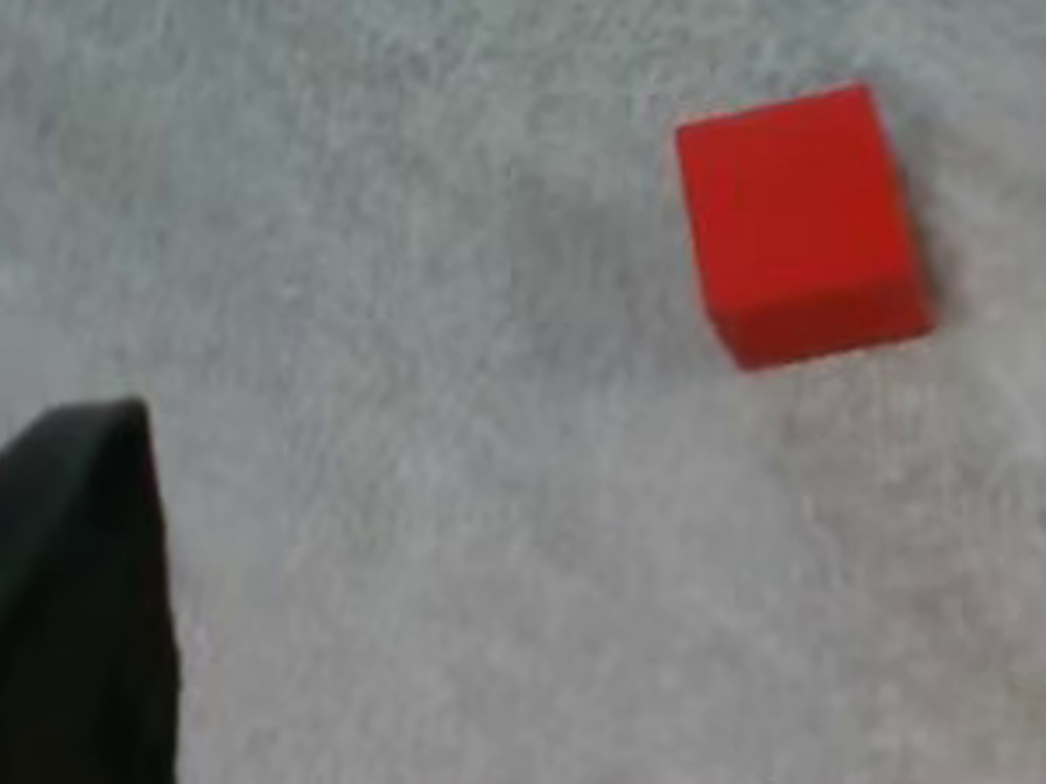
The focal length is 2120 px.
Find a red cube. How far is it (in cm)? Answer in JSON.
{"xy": [802, 232], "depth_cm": 38.6}
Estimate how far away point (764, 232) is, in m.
0.388
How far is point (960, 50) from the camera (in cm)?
43.1
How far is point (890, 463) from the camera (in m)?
0.403
